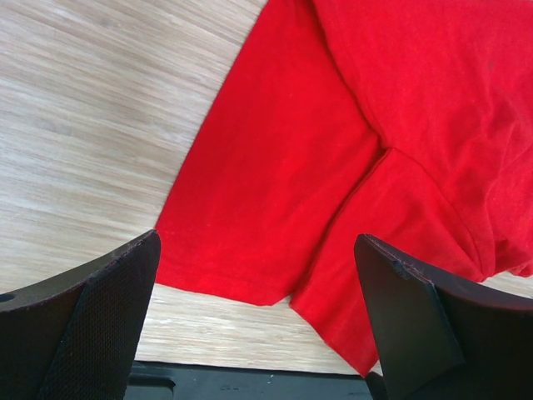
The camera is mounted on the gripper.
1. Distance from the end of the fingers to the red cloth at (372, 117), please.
0.170 meters
